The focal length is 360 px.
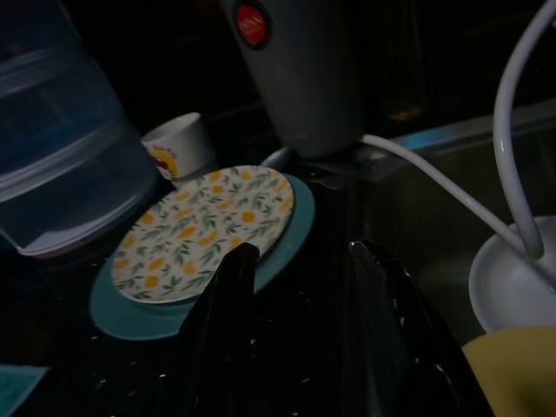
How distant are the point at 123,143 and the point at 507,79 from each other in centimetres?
43.0

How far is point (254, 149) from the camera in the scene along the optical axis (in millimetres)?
480

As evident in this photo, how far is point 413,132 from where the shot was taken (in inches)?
15.51

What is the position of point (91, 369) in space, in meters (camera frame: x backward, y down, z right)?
(-0.255, 0.119, -0.139)

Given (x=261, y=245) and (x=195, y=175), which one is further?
(x=195, y=175)

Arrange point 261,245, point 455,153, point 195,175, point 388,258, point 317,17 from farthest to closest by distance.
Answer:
1. point 195,175
2. point 455,153
3. point 317,17
4. point 261,245
5. point 388,258

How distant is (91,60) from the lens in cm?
45.1

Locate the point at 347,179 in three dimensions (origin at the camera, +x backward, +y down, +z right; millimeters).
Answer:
(-344, -27, 65)

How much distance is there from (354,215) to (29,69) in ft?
1.26

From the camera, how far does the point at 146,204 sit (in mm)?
472

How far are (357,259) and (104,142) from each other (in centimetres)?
42.4

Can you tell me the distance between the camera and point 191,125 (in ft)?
1.39

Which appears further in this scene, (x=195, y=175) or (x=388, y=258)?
(x=195, y=175)

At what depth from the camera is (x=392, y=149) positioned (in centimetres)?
38.2

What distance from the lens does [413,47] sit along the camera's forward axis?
1.185 ft

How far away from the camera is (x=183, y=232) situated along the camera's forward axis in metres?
0.34

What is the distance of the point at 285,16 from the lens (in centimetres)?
31.3

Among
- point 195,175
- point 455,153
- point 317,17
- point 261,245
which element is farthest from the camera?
point 195,175

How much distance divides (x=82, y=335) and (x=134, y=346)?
6.5 cm

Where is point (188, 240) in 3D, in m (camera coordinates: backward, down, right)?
(-0.331, 0.031, -0.086)

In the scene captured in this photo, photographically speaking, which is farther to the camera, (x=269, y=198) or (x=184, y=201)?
(x=184, y=201)

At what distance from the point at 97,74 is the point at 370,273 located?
488 mm

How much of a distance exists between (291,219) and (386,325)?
0.21m
